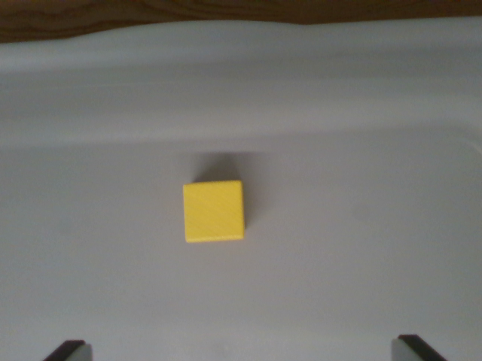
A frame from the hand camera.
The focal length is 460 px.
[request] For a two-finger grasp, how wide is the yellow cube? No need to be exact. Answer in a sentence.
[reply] Width-wise, the yellow cube comes in at 4 cm.
